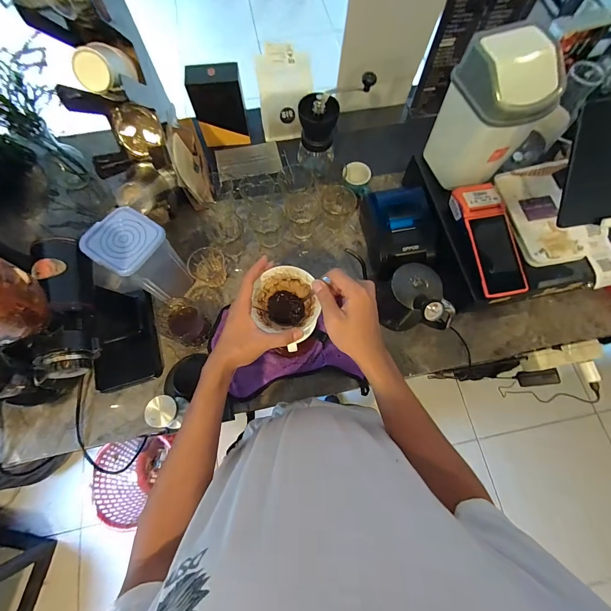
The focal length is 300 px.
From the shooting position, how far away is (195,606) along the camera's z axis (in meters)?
0.18

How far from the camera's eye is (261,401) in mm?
589

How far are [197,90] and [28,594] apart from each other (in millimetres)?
1881

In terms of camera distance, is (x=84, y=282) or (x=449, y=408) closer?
(x=84, y=282)

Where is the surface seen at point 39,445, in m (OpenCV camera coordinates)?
(-0.504, 0.264, 0.565)

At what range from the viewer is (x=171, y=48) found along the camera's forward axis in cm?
200.3

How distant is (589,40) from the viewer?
702mm

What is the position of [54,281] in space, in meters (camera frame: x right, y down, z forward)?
(-0.382, -0.036, 0.454)

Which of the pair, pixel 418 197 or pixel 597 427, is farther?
pixel 597 427

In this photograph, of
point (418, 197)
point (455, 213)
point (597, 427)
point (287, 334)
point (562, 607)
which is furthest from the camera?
point (597, 427)

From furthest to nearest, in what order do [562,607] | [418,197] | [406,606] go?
[418,197] → [562,607] → [406,606]

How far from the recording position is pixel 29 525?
126.3 centimetres

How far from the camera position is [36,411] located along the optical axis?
0.60 metres

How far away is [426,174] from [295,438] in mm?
585

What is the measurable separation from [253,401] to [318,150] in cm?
56.7

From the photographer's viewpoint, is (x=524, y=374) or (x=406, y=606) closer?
(x=406, y=606)

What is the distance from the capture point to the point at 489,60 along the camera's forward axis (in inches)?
17.29

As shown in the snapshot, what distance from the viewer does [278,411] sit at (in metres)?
0.53

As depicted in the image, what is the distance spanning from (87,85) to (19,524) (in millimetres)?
1722

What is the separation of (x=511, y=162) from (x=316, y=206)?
16.89 inches

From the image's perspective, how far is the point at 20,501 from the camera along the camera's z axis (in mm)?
1281

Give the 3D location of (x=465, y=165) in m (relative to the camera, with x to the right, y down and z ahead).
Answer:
(0.298, -0.261, 0.558)

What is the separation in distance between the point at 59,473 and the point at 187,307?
4.423 ft
